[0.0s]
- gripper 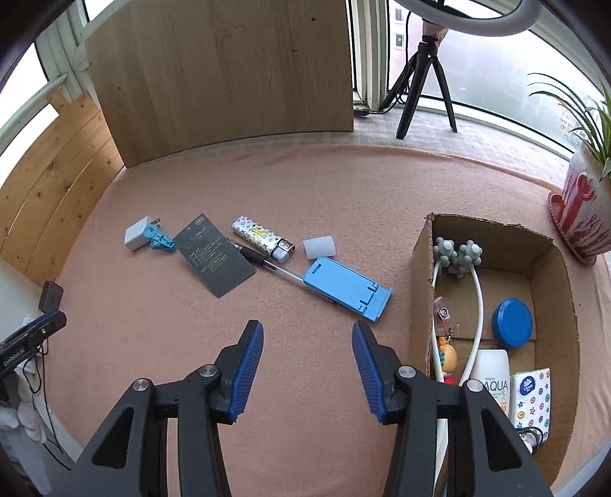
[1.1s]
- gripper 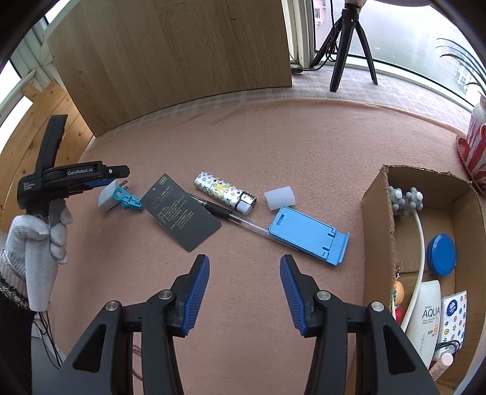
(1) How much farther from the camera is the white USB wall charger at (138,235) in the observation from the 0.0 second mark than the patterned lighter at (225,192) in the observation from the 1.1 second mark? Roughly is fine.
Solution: 58 mm
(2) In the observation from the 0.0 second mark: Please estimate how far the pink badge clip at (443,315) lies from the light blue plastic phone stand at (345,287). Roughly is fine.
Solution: 93 mm
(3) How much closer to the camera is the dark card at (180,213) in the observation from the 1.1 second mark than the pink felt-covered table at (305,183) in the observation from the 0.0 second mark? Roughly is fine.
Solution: 84 mm
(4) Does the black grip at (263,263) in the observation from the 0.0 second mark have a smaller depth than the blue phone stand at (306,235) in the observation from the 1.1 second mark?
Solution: No
